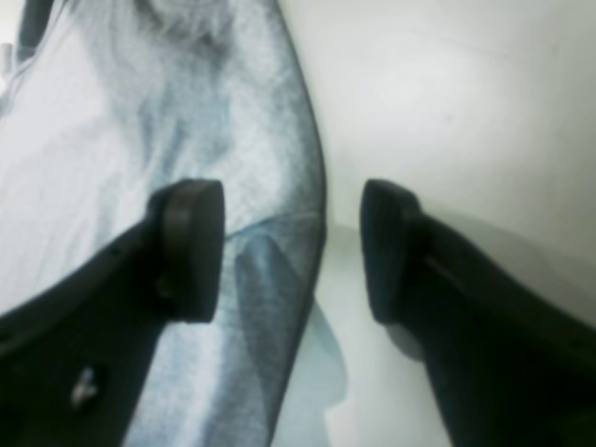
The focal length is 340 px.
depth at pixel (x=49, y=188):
10.8 inches
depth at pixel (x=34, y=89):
13.5 inches
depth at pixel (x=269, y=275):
5.3 inches
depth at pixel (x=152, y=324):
3.3 inches
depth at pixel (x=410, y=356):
4.1 inches
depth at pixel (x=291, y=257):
5.3 inches
